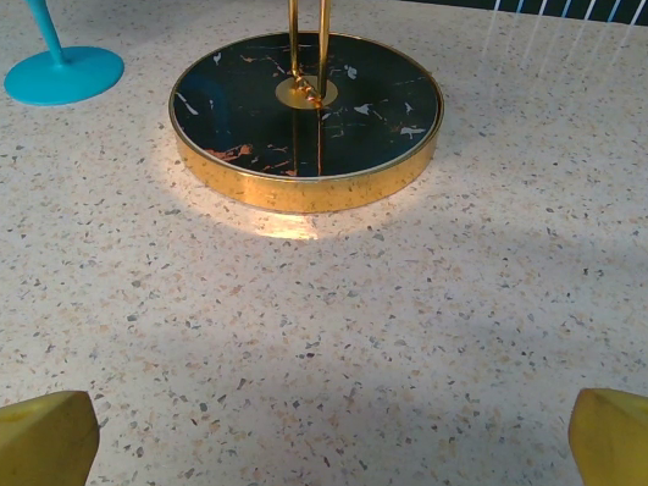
- What's the range from the camera to pixel (x=409, y=148)? Answer in a sentence.
- Pixel (x=409, y=148) has a depth from the camera of 238 millimetres.
- How much distance lies between pixel (x=544, y=314) and pixel (x=227, y=214), point to point? Answer in a sentence.
- Between pixel (x=544, y=314) and pixel (x=227, y=214), the distance is 150 millimetres.
- If I'm looking through this camera, how far away is pixel (x=227, y=214)? Answer in a sentence.
- Pixel (x=227, y=214) lies at roughly 234 millimetres from the camera.
- For this image, determine the depth of pixel (x=588, y=441). Answer in a sentence.
- The camera is separated from pixel (x=588, y=441) by 88 millimetres.
- Work out which of pixel (x=183, y=172) and pixel (x=165, y=429) is closer to the camera. Answer in a sentence.
- In this photo, of pixel (x=183, y=172) and pixel (x=165, y=429), the one closer to the camera is pixel (x=165, y=429).
- If you stretched a string from pixel (x=588, y=441) straight to pixel (x=409, y=148), how long would it be? Answer in a sentence.
- The 3D distance between pixel (x=588, y=441) and pixel (x=409, y=148) comes to 172 millimetres.
- How far off is pixel (x=204, y=119) from whoever took this picture? Answer in a sentence.
- Measured from the camera, pixel (x=204, y=119) is 252 millimetres away.
- I'd like the distance from the camera to pixel (x=544, y=314). Answer in a sentence.
- The camera sees pixel (x=544, y=314) at a depth of 199 millimetres.
